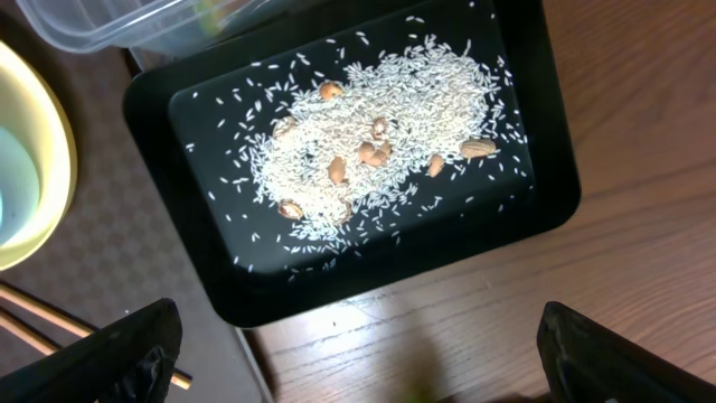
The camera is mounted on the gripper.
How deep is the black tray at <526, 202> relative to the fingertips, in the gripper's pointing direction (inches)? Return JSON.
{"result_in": 7.6}
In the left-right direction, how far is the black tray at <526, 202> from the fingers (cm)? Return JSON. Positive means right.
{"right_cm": 13.7}
